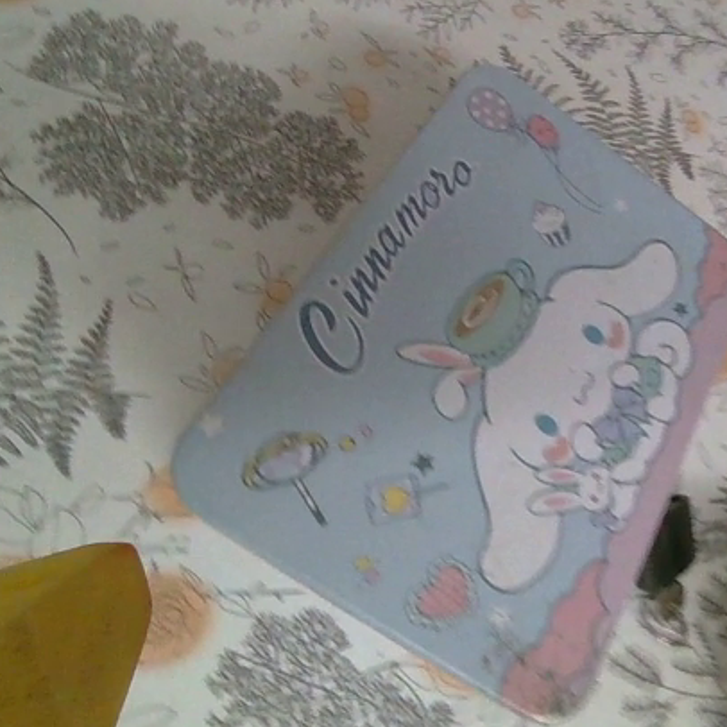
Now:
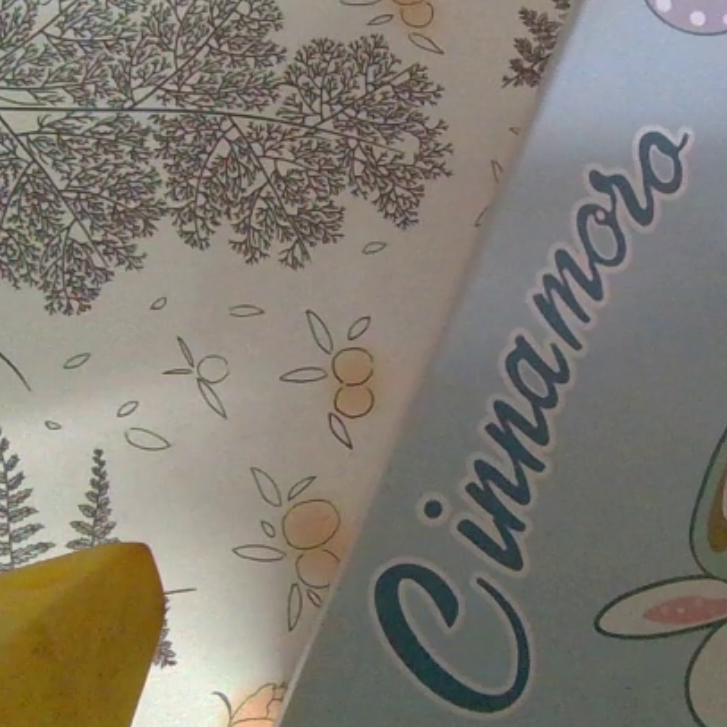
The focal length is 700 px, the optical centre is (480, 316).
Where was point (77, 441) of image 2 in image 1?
[98, 292]
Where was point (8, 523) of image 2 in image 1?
[40, 329]
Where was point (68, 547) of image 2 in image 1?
[75, 353]
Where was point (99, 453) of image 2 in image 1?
[110, 303]
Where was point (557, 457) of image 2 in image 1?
[393, 277]
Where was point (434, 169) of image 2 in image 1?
[351, 195]
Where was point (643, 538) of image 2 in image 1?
[425, 321]
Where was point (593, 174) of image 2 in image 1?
[431, 170]
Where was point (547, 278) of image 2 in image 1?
[402, 205]
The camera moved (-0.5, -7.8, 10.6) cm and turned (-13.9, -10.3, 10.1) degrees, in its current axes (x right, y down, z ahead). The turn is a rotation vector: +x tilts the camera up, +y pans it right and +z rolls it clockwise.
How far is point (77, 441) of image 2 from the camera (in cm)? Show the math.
Same point in image 1: (98, 292)
Lens distortion: small
With the camera's turn undone = (98, 292) rotated by (13.9, 10.3, -10.1) degrees = (228, 181)
Shift in y = 181 - 441 = -260 px
Pixels from centre = 181 - 316 = -135 px
Depth = (focal length × move down - pixels from centre × move ahead) / shift = (700 × (-7.8) - (-135) × 10.6) / (-260) = (-5460 - (-1431)) / (-260) = -4029 / (-260) = 15.5 cm
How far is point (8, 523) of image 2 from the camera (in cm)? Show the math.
Same point in image 1: (40, 329)
Lens distortion: too large to triangulate
Depth ≈ 15.0 cm
